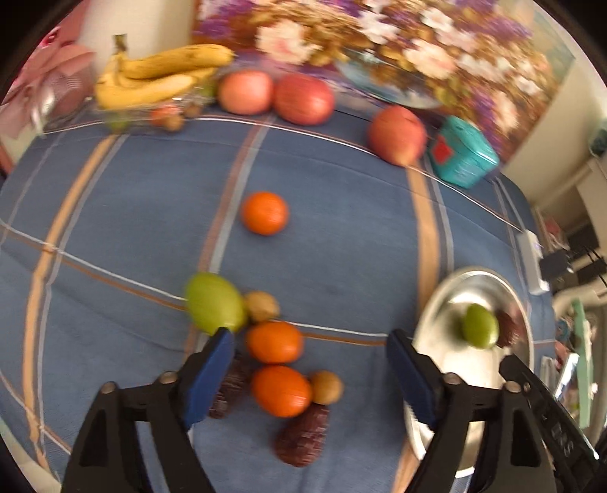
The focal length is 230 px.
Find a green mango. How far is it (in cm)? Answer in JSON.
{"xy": [214, 303], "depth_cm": 13.9}
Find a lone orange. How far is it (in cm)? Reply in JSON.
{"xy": [264, 212], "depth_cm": 17.6}
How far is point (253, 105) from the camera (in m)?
0.231
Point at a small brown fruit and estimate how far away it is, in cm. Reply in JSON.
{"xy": [326, 387], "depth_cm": 14.5}
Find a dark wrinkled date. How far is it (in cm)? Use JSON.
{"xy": [304, 436], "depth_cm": 12.7}
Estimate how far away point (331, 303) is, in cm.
18.6
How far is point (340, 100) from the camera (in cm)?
27.2
